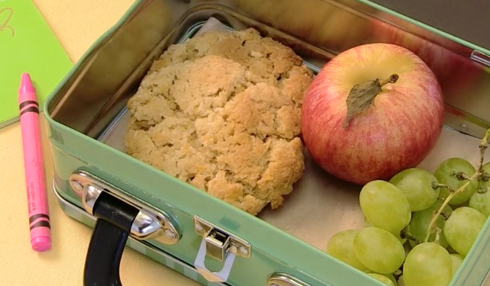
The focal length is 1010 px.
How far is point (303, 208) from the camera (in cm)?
50.9
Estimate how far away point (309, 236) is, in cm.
50.1
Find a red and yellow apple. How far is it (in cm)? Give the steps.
Location: (372, 113)
Edges: (311, 155), (430, 70)
Apparent span = sqrt((430 - 311)^2 + (155 - 70)^2) = 146 px
Physical span ≈ 7.0 cm
Depth = focal length * physical span / apparent span = 1010 * 7.0 / 146 = 48.4 cm
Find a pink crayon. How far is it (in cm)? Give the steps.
Location: (33, 168)
Edges: (24, 73), (41, 250)
Apparent span = sqrt((41 - 24)^2 + (250 - 73)^2) = 178 px
Physical span ≈ 9.0 cm
Depth = focal length * physical span / apparent span = 1010 * 9.0 / 178 = 51.1 cm
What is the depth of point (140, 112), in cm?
50.9
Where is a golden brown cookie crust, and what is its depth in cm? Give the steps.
Location: (224, 117)
Edges: (146, 75), (302, 160)
Apparent span = sqrt((302 - 146)^2 + (160 - 75)^2) = 178 px
Physical span ≈ 8.9 cm
Depth = focal length * physical span / apparent span = 1010 * 8.9 / 178 = 50.5 cm
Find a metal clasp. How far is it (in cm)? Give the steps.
Location: (142, 220)
Edges: (70, 176), (178, 239)
Apparent span = sqrt((178 - 70)^2 + (239 - 176)^2) = 125 px
Physical span ≈ 5.7 cm
Depth = focal length * physical span / apparent span = 1010 * 5.7 / 125 = 46.1 cm
